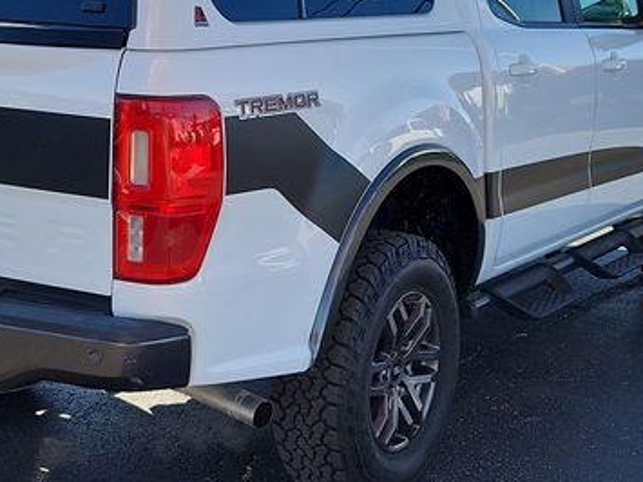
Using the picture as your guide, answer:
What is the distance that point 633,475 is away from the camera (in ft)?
14.3

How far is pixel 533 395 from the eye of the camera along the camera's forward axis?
5084 mm

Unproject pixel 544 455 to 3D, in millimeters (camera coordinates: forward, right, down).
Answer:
(4479, 791, 763)

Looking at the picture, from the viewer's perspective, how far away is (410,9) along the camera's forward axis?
4.14 m

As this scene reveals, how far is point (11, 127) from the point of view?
3.16 meters

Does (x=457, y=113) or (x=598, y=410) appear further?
(x=598, y=410)

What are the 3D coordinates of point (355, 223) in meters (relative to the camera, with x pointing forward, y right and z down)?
(3.62, 0.10, -0.05)

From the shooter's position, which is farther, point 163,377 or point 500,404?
point 500,404

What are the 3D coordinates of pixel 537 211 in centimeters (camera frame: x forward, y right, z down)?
(497, 86, -12)

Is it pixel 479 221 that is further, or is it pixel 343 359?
pixel 479 221

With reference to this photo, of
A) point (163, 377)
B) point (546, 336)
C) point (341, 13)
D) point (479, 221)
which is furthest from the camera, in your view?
point (546, 336)

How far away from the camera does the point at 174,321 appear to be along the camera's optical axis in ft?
10.3

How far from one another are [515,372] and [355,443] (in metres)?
1.76

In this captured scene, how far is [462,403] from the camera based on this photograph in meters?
4.95

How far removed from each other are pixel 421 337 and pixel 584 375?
4.81 ft

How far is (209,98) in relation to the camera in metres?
3.08

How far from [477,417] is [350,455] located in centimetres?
117

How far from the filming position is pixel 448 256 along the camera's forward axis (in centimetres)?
466

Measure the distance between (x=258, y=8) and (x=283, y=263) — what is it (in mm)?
724

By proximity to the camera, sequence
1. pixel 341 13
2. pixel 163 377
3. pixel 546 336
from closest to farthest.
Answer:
pixel 163 377, pixel 341 13, pixel 546 336

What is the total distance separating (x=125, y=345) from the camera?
3.06 m

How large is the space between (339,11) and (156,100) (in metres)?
0.98

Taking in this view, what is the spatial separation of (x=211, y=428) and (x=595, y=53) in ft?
7.38
